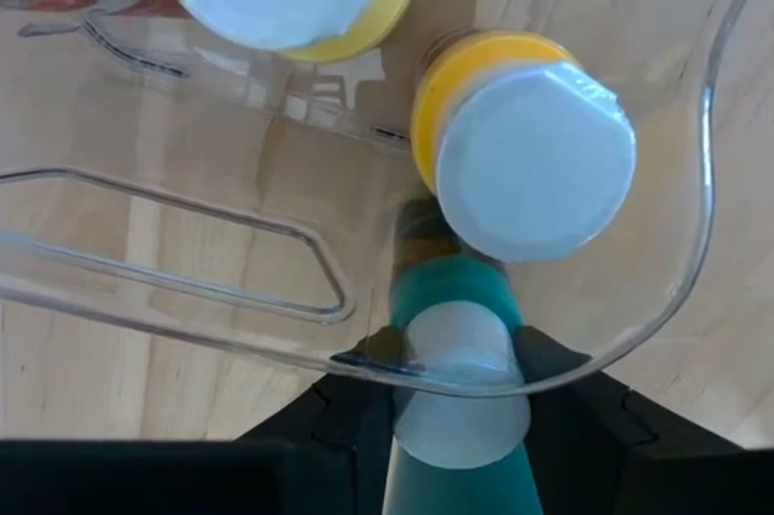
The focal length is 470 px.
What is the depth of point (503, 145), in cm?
6.1
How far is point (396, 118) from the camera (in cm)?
16.0
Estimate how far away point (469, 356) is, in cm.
8.5
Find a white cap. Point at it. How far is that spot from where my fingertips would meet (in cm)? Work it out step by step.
Where the fingertips would meet: pixel (452, 349), depth ≈ 11.0 cm
White cap: pixel (536, 152), depth ≈ 6.2 cm
Forward = object depth − fingertip depth = 6.2 − 11.0 = -4.8 cm
Right of the fingertips ≈ 0.7 cm
Down from the fingertips ≈ -3.4 cm
Distance = √(forward² + right² + down²) = √((-4.8)² + 0.7² + (-3.4)²) = 5.9 cm
